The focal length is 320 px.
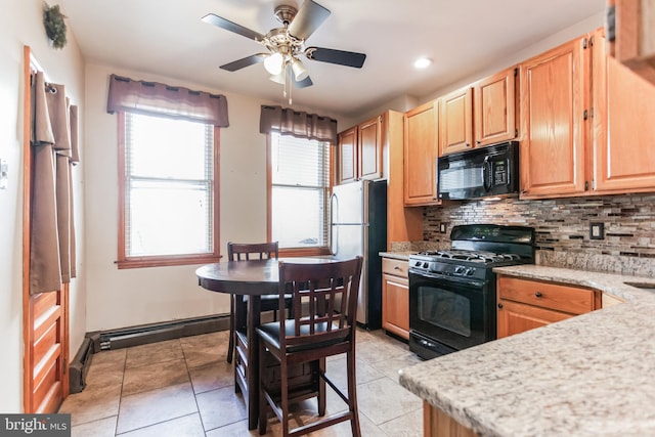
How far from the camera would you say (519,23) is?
2.39 metres

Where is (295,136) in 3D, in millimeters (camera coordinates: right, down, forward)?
(-396, -1005, 3982)

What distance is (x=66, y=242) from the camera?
1.86 m

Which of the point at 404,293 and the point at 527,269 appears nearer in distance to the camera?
the point at 527,269

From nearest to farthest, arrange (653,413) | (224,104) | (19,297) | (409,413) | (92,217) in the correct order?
(653,413)
(19,297)
(409,413)
(92,217)
(224,104)

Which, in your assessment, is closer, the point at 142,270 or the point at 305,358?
the point at 305,358

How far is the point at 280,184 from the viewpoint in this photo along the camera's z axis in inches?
157

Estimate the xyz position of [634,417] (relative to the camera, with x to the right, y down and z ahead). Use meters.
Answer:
(0.44, 0.28, 0.47)

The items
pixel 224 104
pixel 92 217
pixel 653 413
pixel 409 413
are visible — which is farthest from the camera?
pixel 224 104

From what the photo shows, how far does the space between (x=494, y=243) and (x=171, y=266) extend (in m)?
3.13

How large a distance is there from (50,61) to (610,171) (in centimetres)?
347

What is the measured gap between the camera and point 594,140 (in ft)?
6.67

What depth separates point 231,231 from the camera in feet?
12.0

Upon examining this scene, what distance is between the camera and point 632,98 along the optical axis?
6.09 ft

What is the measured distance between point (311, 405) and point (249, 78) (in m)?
2.99

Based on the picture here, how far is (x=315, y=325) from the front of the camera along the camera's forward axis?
1.94 metres

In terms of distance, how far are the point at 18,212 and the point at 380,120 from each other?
306 cm

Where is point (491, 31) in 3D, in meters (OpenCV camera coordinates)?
(1.27, -1.45, 2.50)

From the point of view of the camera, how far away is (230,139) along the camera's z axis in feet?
12.0

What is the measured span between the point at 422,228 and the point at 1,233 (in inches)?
134

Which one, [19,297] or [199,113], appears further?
[199,113]

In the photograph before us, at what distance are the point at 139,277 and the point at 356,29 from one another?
3.00 meters

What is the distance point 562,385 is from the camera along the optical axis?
22.1 inches
